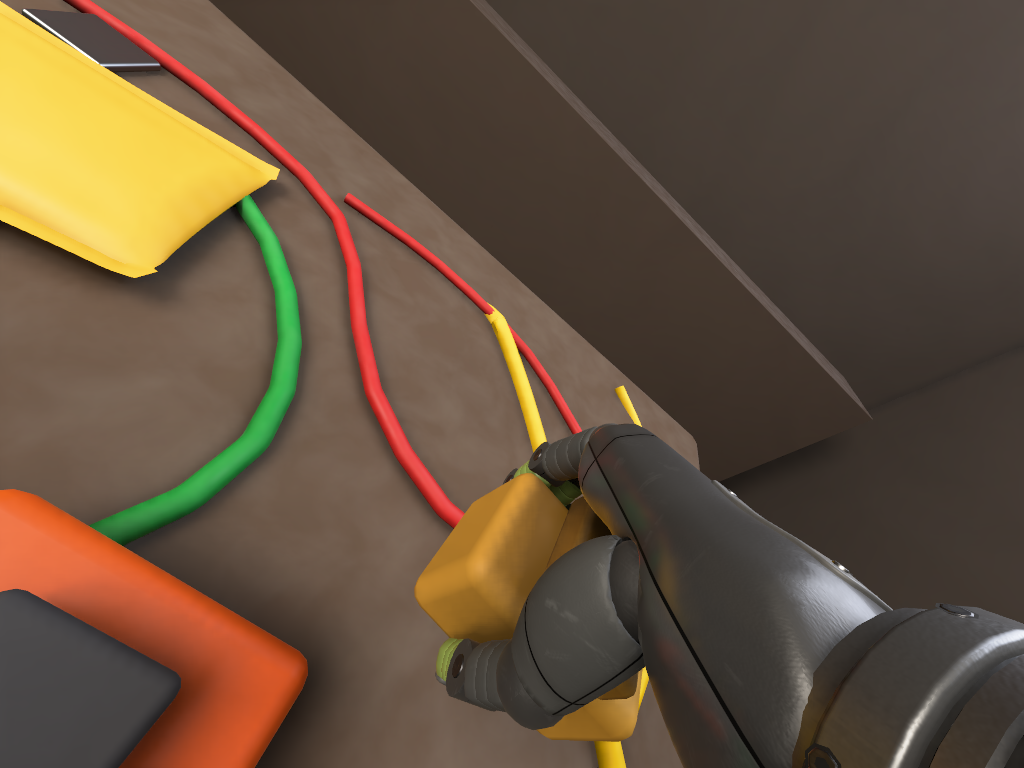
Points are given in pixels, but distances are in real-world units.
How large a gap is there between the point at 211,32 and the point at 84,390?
0.501 meters

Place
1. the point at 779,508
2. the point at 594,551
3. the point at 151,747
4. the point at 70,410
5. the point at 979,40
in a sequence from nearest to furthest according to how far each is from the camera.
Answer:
the point at 594,551
the point at 151,747
the point at 70,410
the point at 979,40
the point at 779,508

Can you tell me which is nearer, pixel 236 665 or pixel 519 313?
pixel 236 665

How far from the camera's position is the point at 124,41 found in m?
0.348

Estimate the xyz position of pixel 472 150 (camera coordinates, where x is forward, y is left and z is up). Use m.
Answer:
(1.222, 0.127, 0.753)

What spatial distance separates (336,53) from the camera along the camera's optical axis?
118.0 centimetres

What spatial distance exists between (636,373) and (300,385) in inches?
54.76

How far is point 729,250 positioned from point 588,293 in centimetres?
58.7

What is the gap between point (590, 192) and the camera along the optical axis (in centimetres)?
119.1

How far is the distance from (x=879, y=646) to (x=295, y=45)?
175.7 cm

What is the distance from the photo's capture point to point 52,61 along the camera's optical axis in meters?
0.269

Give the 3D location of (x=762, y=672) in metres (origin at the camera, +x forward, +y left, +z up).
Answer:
(0.057, -0.037, -0.043)

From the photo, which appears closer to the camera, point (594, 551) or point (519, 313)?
point (594, 551)

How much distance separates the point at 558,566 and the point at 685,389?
153.8 cm

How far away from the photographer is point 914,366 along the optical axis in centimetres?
148.9

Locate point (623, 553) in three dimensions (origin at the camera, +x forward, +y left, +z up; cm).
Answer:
(9.1, -2.7, -4.1)

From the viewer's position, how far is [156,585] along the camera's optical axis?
148 millimetres

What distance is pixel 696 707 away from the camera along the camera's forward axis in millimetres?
61

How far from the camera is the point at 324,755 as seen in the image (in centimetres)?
18.4

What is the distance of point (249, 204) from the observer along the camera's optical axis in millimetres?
326

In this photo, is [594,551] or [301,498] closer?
[594,551]

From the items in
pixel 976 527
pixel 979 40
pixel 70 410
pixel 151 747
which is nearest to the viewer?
pixel 151 747

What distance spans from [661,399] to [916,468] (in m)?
0.893
